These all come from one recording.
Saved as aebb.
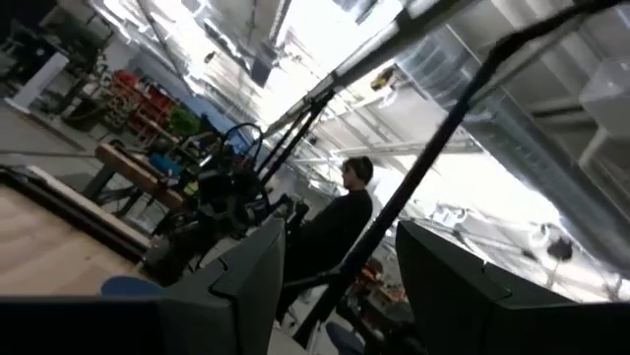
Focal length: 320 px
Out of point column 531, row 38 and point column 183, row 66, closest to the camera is point column 531, row 38.
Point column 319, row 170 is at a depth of 5.6 meters.
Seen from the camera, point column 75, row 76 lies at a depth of 4.8 meters.
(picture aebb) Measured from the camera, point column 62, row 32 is 4.8 meters away.
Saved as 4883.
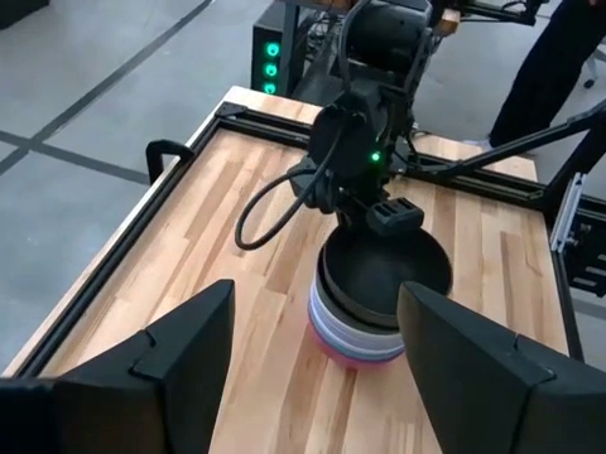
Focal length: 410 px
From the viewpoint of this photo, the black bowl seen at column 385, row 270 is 0.5 meters away.
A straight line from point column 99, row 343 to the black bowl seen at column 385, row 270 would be 0.4 meters long.
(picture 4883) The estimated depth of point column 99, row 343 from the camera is 0.6 meters.
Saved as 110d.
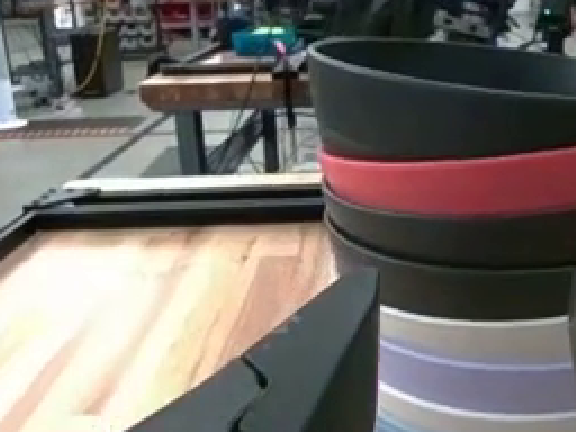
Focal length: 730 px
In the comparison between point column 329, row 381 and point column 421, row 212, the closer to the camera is point column 329, row 381.
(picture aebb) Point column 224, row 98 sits 5.5 meters from the camera.
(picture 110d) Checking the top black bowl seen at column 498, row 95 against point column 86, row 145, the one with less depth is the top black bowl seen at column 498, row 95.
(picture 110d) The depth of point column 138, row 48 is 6.0 meters.
